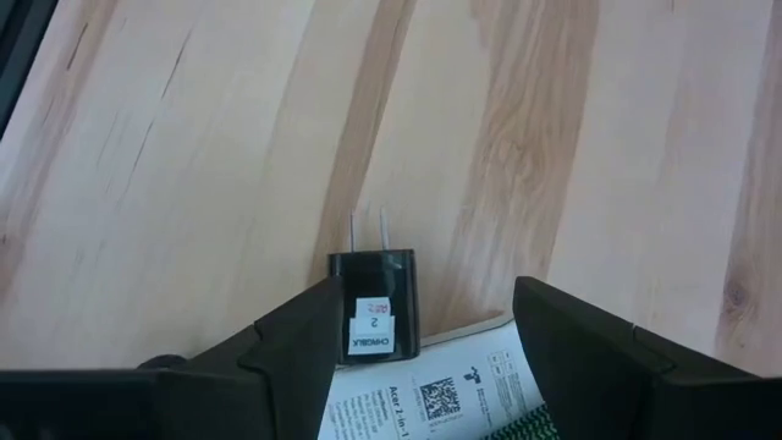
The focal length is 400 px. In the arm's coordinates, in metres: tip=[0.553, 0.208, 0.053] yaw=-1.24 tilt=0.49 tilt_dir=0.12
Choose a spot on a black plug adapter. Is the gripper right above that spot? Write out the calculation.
Black plug adapter: at (373, 307)
Going straight down, the gripper lands at: (413, 285)
Error right in the picture ≈ -0.014 m
Error up in the picture ≈ -0.007 m
Picture right, in the arm's axes = (cos(yaw), sin(yaw)) = (cos(-1.24), sin(-1.24)) = (0.325, -0.946)
Picture up, in the arm's axes = (-sin(yaw), cos(yaw)) = (0.946, 0.325)
Move = error right · picture right + error up · picture up = -0.014 · (0.325, -0.946) + (-0.007) · (0.946, 0.325) = (-0.011, 0.011) m
Goal = tip + move = (0.553, 0.208) + (-0.011, 0.011) = (0.542, 0.219) m
Length of the move = √((-0.011)² + 0.011²) = 0.016 m
Lined up (within 0.02 m)? 0.016 < 0.02, so yes
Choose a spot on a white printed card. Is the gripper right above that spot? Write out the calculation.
White printed card: at (452, 391)
Going straight down, the gripper lands at: (413, 285)
Error right in the picture ≈ 0.018 m
Error up in the picture ≈ -0.041 m
Picture right, in the arm's axes = (cos(yaw), sin(yaw)) = (cos(-1.24), sin(-1.24)) = (0.325, -0.946)
Picture up, in the arm's axes = (-sin(yaw), cos(yaw)) = (0.946, 0.325)
Move = error right · picture right + error up · picture up = 0.018 · (0.325, -0.946) + (-0.041) · (0.946, 0.325) = (-0.033, -0.030) m
Goal = tip + move = (0.553, 0.208) + (-0.033, -0.030) = (0.520, 0.178) m
Length of the move = √((-0.033)² + (-0.030)²) = 0.045 m
Lined up (within 0.02 m)? 0.045 ≥ 0.02, so no
